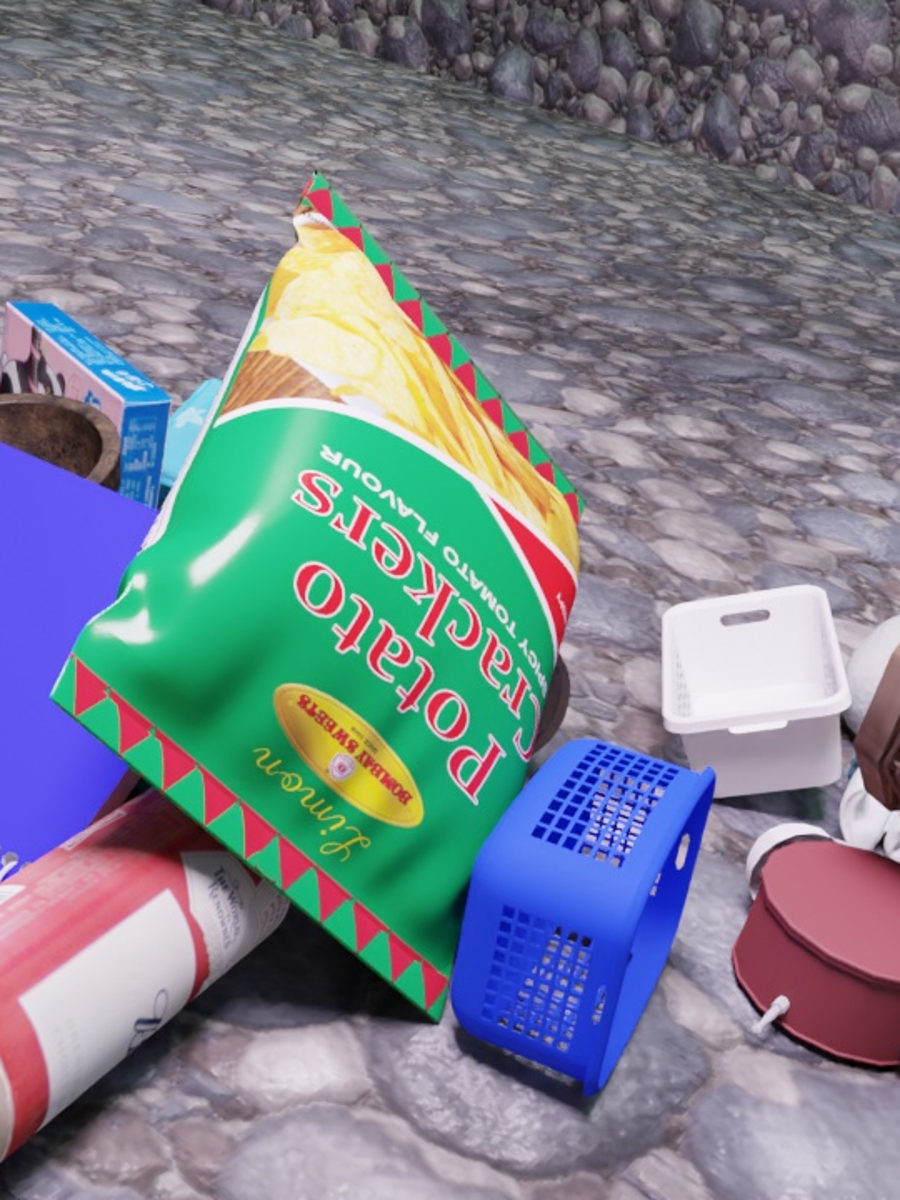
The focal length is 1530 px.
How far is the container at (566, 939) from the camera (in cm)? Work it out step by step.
Opposite edges: (616, 744), (523, 1060)
True size ≈ 11.6 cm
Size in the image = √((616 − 523)² + (1060 − 744)²) = 329 px
Depth = focal length × true size / size in the image = 1530 × 11.6 / 329 = 53.9 cm
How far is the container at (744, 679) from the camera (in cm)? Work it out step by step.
Opposite edges: (756, 591), (756, 794)
True size ≈ 9.7 cm
Size in the image = 794 − 591 = 203 px
Depth = focal length × true size / size in the image = 1530 × 9.7 / 203 = 73.1 cm
